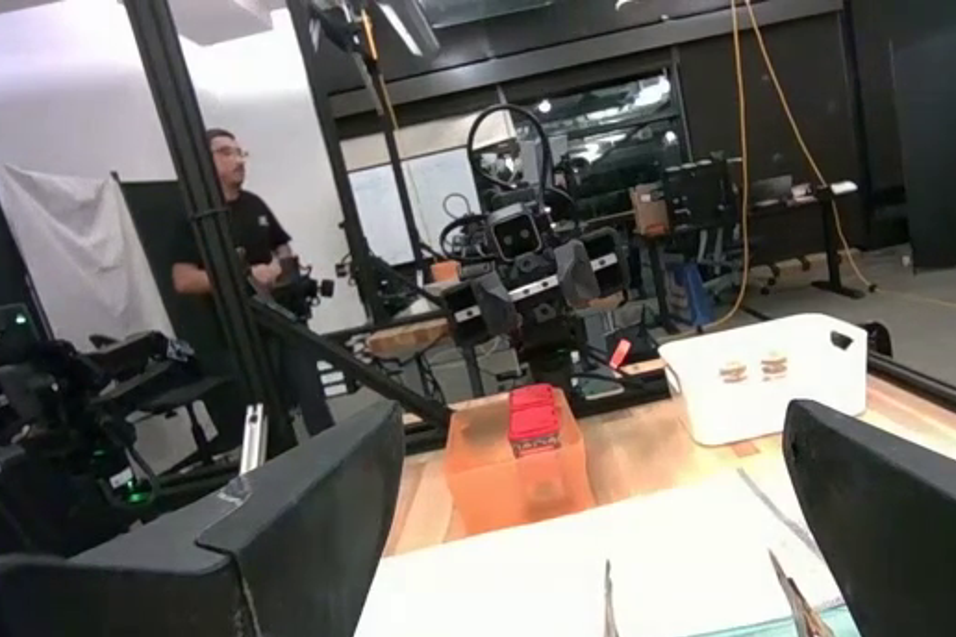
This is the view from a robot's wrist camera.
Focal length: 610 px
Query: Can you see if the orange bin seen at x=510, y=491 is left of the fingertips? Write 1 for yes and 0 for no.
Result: 1
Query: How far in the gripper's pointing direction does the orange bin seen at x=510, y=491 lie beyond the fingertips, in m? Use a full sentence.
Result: Moving straight along its axis, the tool tip reaches the level of the orange bin seen at x=510, y=491 after 0.344m.
